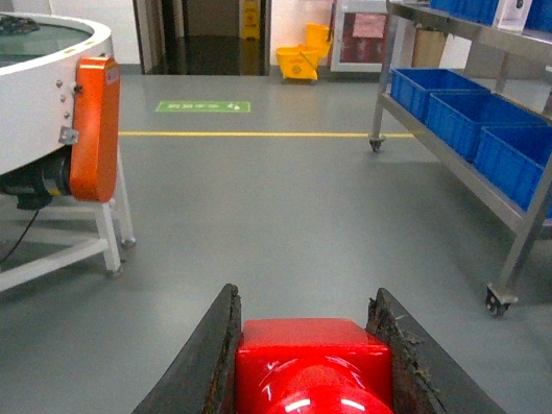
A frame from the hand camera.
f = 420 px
the red block at (313, 382) depth (from camera)	0.07 m
sensor-to-surface at (513, 38) distance	1.40 m
the surface at (106, 78) distance from lens	1.24 m
measured depth of the surface at (473, 404)	0.07 m
farther item, the surface at (501, 132) vs the surface at (82, 69)	the surface at (501, 132)
the surface at (500, 314) behind the surface at (474, 391) (depth)	1.45 m
